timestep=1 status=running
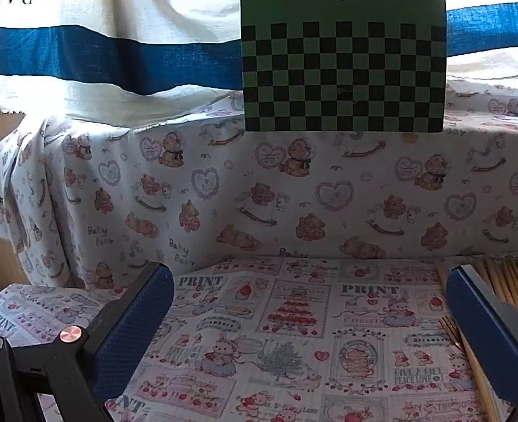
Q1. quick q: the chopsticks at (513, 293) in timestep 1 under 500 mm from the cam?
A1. yes

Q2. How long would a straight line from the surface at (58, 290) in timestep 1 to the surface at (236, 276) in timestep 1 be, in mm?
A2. 222 mm

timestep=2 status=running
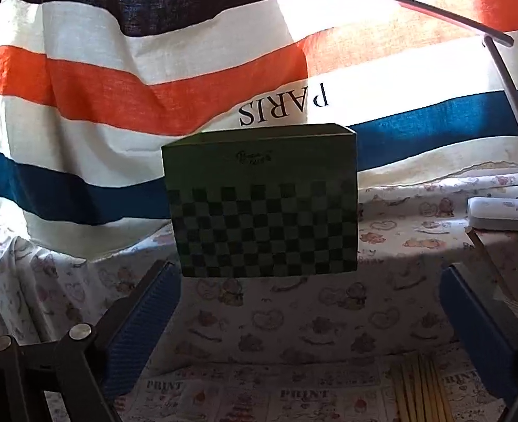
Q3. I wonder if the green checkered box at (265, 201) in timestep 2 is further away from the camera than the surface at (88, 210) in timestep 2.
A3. no

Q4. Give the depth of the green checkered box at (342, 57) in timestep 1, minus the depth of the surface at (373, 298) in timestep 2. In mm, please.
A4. -99 mm

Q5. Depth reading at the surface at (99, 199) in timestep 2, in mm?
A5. 357 mm

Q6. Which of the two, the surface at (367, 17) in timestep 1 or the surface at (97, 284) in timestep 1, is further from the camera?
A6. the surface at (97, 284) in timestep 1

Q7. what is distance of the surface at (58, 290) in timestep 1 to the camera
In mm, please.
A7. 326 mm

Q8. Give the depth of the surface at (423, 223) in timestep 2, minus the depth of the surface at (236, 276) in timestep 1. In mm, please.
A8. 64 mm

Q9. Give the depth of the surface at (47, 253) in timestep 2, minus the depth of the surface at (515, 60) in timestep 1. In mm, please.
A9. 87 mm

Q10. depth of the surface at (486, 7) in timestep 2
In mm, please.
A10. 270 mm

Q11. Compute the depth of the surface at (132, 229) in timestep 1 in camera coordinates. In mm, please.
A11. 386 mm

